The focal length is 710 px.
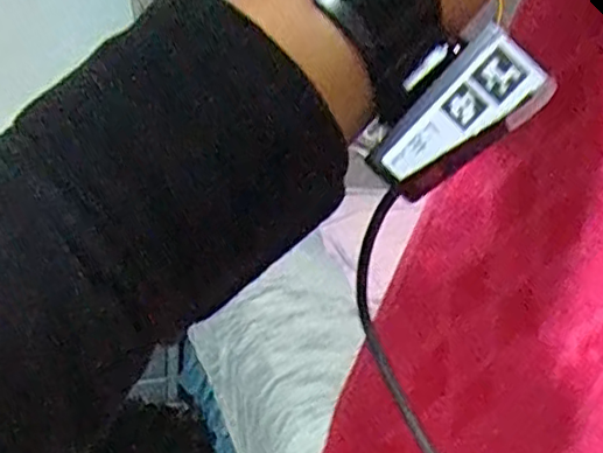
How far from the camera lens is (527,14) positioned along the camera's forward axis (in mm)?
367

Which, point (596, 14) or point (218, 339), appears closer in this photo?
point (596, 14)

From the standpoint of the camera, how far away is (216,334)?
1.02 meters

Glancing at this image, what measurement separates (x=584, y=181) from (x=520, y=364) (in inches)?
4.16

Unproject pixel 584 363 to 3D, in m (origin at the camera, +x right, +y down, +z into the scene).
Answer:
(0.147, 0.071, 0.368)

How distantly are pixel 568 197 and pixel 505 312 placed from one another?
7.1cm

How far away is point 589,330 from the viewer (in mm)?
368

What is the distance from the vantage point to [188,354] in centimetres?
114.0

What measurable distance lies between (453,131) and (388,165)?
0.087ft

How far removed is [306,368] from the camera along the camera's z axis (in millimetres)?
873

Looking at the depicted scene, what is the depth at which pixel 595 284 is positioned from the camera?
0.37 meters

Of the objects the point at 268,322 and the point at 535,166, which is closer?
the point at 535,166

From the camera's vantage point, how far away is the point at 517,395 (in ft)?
1.29

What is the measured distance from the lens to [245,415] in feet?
2.97

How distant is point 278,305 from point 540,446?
638mm

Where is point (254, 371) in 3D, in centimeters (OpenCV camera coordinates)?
(-6.0, 18.7, 91.1)

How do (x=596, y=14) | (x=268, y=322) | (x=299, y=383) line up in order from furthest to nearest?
(x=268, y=322)
(x=299, y=383)
(x=596, y=14)

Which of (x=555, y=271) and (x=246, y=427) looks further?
(x=246, y=427)

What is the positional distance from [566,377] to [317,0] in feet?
0.79

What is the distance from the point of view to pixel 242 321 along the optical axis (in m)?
1.00

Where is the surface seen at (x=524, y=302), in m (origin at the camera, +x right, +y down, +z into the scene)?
(0.123, 0.042, 0.391)

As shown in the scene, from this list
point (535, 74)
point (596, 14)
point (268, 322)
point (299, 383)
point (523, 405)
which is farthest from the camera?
point (268, 322)

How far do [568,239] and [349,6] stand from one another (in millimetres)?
193
